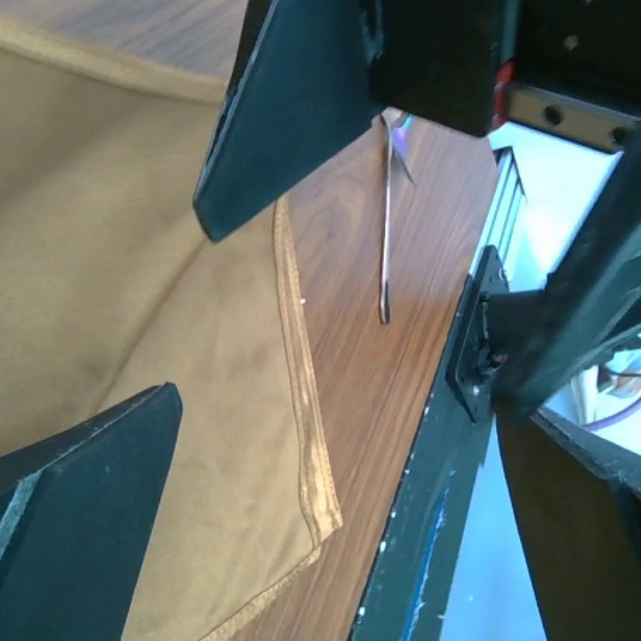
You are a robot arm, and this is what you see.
The stitched hem near column 139, row 75 — how far ahead of the fingertips along the approach axis (inches)? Say it as you would aloud. six inches
Say whether the stitched hem near column 139, row 75 is left of the gripper. (yes/no) yes
